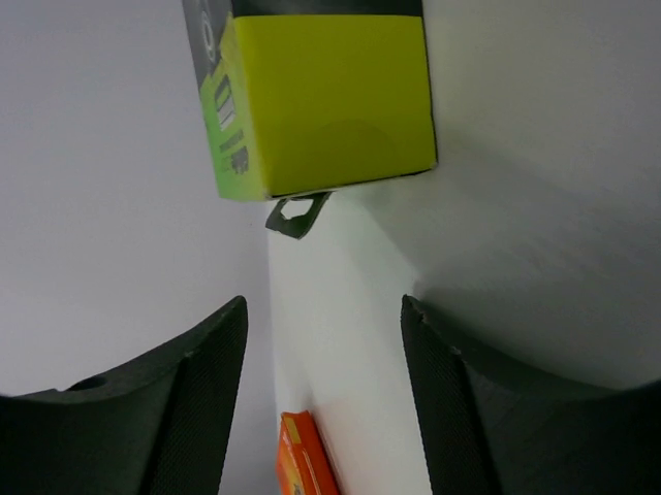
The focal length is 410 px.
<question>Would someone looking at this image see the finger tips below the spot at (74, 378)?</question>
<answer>No.</answer>
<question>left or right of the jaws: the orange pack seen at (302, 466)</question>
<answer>Left, I think.</answer>
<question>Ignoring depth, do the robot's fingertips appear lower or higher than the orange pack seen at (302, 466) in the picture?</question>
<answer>In the picture, the robot's fingertips appear higher than the orange pack seen at (302, 466).</answer>
